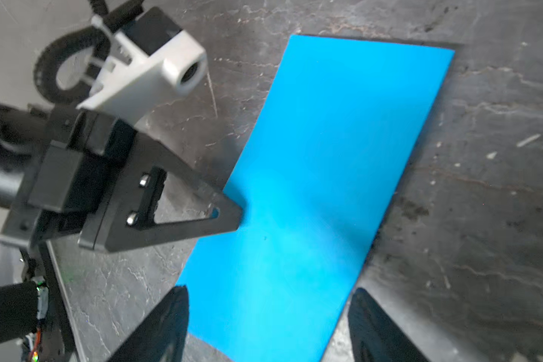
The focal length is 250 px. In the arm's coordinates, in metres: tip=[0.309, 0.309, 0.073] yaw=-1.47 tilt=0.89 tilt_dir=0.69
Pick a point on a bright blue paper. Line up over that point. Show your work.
Bright blue paper: at (270, 278)
Going straight down, the gripper lands at: (327, 270)
Error right in the picture: about -0.037 m
Error up in the picture: about -0.007 m
Picture right, in the arm's axes = (cos(yaw), sin(yaw)) = (cos(-1.47), sin(-1.47)) = (0.101, -0.995)
Picture up, in the arm's axes = (-sin(yaw), cos(yaw)) = (0.995, 0.101)
Move = error right * picture right + error up * picture up = -0.037 * (0.101, -0.995) + (-0.007) * (0.995, 0.101) = (-0.011, 0.036) m
Target = tip + move = (0.309, 0.309) + (-0.011, 0.036) = (0.298, 0.345) m
Length of the move = sqrt((-0.011)^2 + 0.036^2) = 0.038 m
Lined up already (within 0.02 m)? 0.038 >= 0.02, so no
